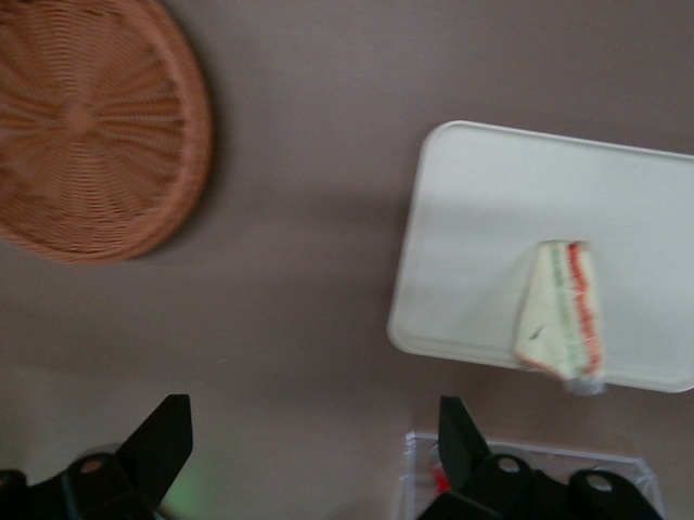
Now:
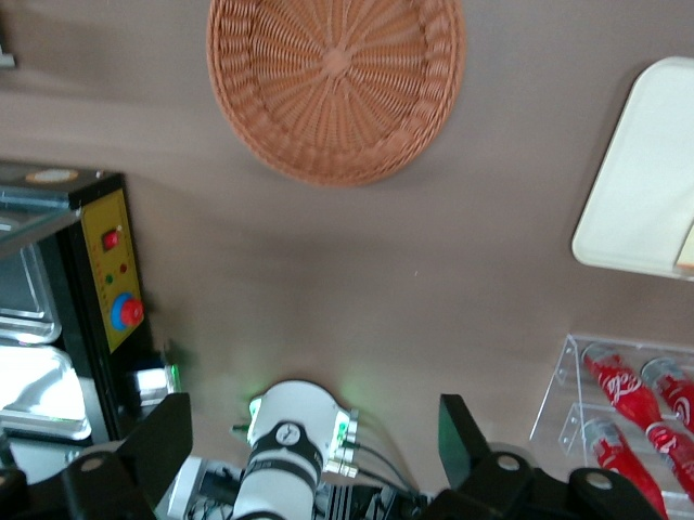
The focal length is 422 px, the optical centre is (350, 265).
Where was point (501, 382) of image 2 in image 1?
[343, 489]
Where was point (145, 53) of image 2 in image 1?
out of view
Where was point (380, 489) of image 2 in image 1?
out of view
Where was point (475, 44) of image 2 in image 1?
[238, 100]
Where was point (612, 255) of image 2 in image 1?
[440, 341]
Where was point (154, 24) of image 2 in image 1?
out of view
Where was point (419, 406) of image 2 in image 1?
[253, 516]
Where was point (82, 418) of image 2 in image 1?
out of view
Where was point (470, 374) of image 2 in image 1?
[305, 478]
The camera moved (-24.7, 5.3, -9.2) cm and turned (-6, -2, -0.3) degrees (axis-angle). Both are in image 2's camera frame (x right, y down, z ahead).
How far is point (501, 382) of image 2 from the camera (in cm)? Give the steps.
Match in image 1: (343, 489)
Lens distortion: small
Without the rotation = (343, 489) rotated by (6, 2, 0.3) degrees = (357, 435)
Disparity in x = 357 - 501 = -144 px
Pixels from centre = 357 - 350 = 7 px
Depth = (focal length * move right - pixels from centre * move ahead) / disparity = (422 * (-24.7) - 7 * (-9.2)) / (-144) = (-10423.4 - (-64.4)) / (-144) = -10359 / (-144) = 71.9 cm
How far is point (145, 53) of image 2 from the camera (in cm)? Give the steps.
Match in image 1: out of view, so can't triangulate
Depth ≈ 54.2 cm
